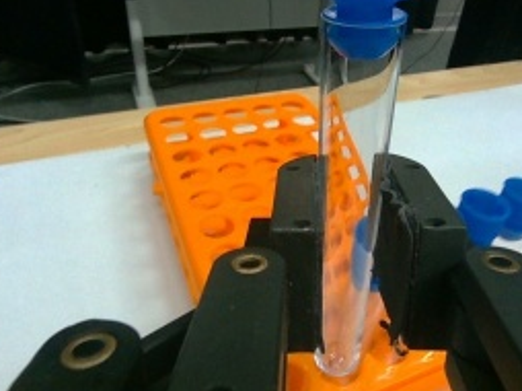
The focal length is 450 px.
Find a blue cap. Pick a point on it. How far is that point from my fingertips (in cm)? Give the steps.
Where the fingertips would meet: pixel (344, 209), depth ≈ 11.4 cm
Blue cap: pixel (483, 208), depth ≈ 14.9 cm
Forward = object depth - fingertip depth = 14.9 - 11.4 = 3.5 cm
Right of the fingertips ≈ 5.0 cm
Down from the fingertips ≈ 0.2 cm
Distance = √(forward² + right² + down²) = √(3.5² + 5.0² + 0.2²) = 6.1 cm
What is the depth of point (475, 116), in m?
0.46
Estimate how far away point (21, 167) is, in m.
0.33
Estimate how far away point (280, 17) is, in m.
1.77
